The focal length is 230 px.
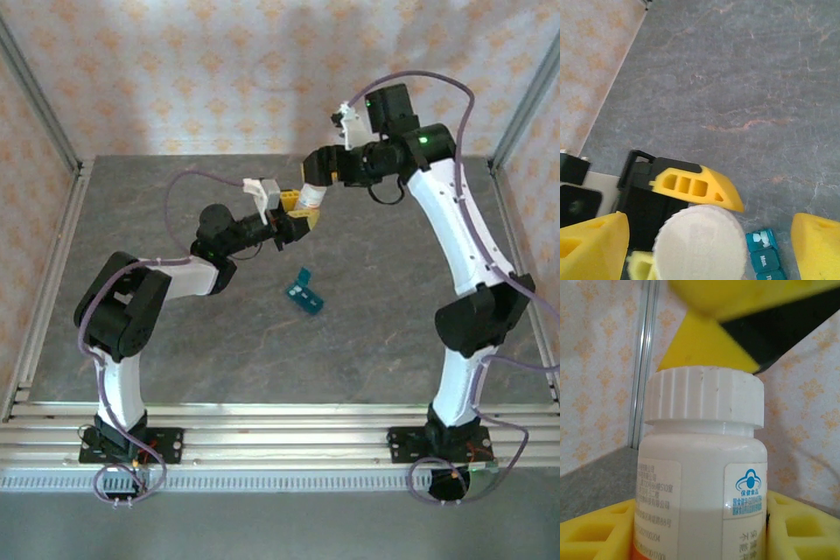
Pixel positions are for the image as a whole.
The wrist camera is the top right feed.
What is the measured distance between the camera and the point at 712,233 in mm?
103

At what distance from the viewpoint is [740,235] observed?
10.1 cm

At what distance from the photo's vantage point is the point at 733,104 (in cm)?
45.0

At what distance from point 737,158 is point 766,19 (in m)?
0.29

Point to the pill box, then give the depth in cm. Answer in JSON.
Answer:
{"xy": [765, 257], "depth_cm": 33.8}

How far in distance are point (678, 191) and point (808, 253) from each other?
9.7cm

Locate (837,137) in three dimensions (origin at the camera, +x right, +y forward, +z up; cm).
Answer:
(21.2, 34.2, 0.4)

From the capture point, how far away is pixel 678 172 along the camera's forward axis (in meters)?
0.16

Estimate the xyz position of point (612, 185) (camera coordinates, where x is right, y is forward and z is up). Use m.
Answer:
(-0.069, 0.182, -0.036)

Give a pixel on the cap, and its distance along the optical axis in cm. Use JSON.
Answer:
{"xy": [699, 241], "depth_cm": 10.3}

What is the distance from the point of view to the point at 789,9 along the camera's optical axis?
0.43 metres

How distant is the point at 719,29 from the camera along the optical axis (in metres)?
0.51

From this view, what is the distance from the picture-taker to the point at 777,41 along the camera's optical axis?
43.0 cm

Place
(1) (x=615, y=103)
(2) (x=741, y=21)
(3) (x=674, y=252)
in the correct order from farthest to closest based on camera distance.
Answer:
(1) (x=615, y=103) → (2) (x=741, y=21) → (3) (x=674, y=252)

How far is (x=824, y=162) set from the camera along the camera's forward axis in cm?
34.4

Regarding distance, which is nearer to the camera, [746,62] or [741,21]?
[746,62]

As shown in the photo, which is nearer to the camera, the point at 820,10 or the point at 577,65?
the point at 820,10

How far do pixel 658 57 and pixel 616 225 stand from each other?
57.6 centimetres

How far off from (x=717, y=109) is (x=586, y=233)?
411mm
